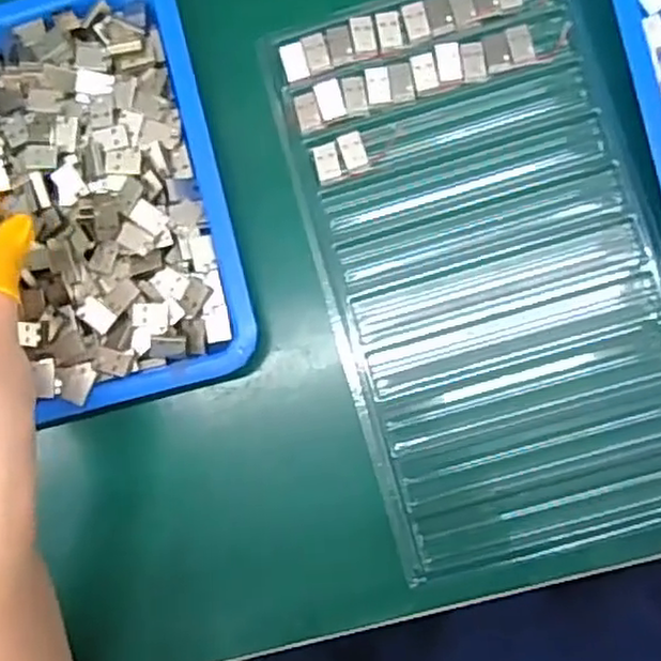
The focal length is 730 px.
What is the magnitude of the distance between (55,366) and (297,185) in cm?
15.4

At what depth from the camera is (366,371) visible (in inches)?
14.60

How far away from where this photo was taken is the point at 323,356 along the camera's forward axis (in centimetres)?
38.2

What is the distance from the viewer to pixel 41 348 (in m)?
0.359

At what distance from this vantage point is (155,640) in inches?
14.67

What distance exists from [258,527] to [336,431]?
65 millimetres

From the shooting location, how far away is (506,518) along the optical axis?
0.366 meters

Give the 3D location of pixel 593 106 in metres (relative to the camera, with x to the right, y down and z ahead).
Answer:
(0.132, -0.113, 0.373)

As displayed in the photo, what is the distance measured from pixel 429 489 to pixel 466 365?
2.58 inches

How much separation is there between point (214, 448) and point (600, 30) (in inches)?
11.62

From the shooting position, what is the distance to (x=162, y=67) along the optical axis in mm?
381

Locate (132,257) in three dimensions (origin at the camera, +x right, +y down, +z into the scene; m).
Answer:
(-0.101, -0.037, 0.372)

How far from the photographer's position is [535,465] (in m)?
0.370

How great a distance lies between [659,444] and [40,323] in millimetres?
310

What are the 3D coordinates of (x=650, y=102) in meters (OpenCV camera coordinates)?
(0.152, -0.109, 0.353)

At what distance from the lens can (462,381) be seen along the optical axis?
376 mm

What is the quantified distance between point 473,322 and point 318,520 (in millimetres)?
129

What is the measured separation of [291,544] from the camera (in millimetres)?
374
